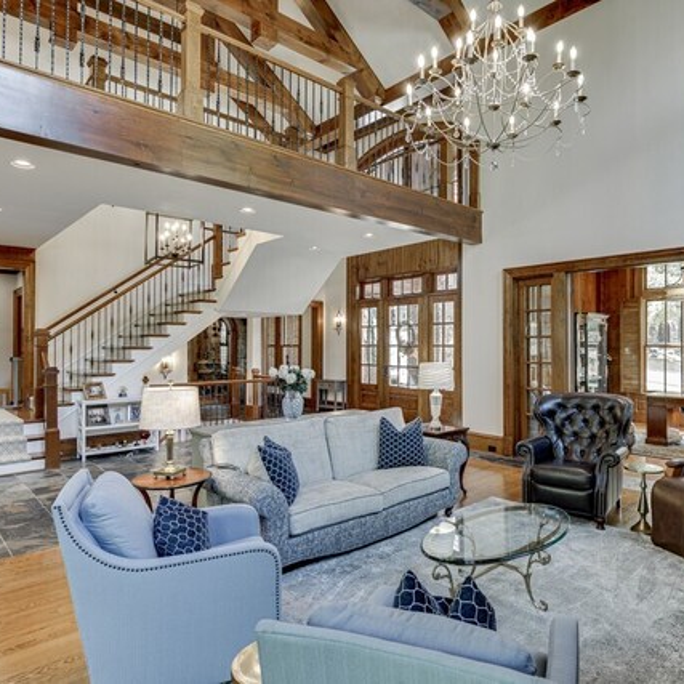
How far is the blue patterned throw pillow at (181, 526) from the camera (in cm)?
212.7
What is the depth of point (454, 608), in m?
1.347
